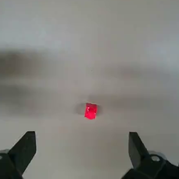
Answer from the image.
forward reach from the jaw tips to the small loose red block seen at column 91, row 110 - 0.263m.
